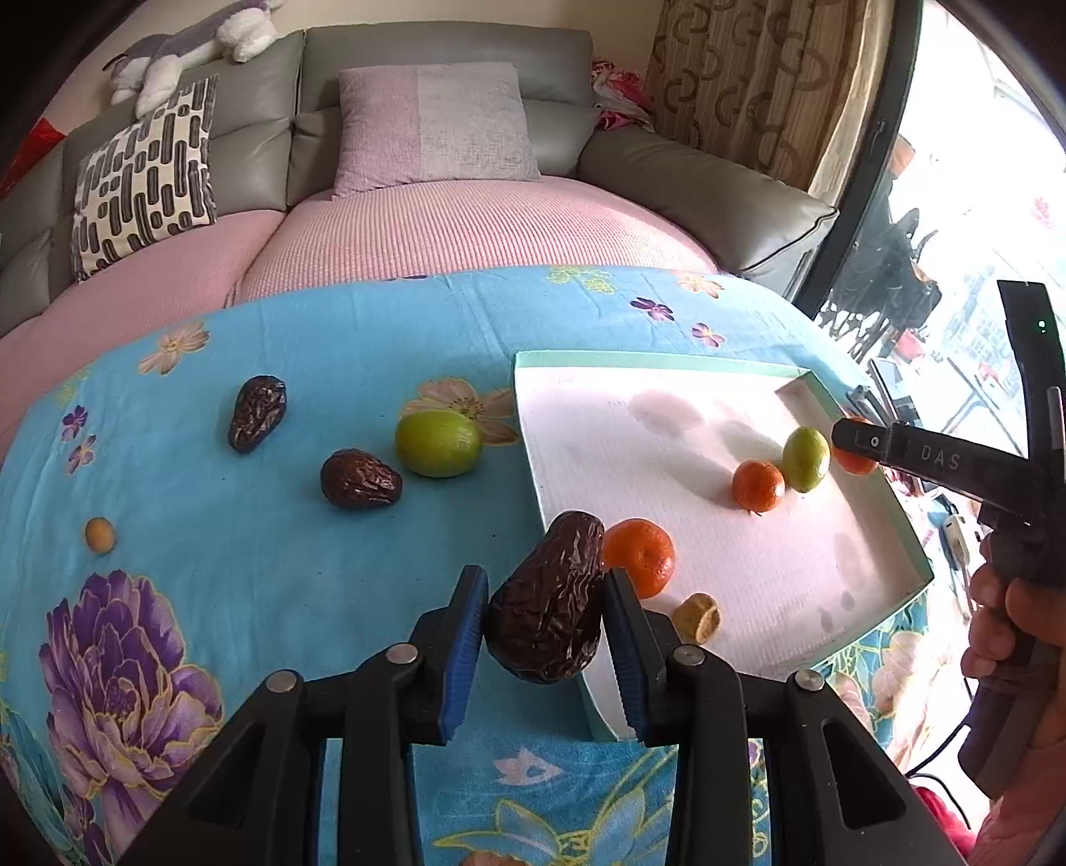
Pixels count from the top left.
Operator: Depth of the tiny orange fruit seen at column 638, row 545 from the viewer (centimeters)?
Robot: approx. 18.3 centimeters
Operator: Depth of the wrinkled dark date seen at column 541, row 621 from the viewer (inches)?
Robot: approx. 4.1 inches
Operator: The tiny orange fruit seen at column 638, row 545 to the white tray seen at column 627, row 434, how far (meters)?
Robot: approx. 0.107 meters
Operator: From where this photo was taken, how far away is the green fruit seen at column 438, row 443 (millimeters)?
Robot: approx. 216 millimeters
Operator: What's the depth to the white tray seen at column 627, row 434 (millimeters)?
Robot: approx. 271 millimeters
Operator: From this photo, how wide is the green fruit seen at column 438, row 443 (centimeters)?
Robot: approx. 4.9 centimeters
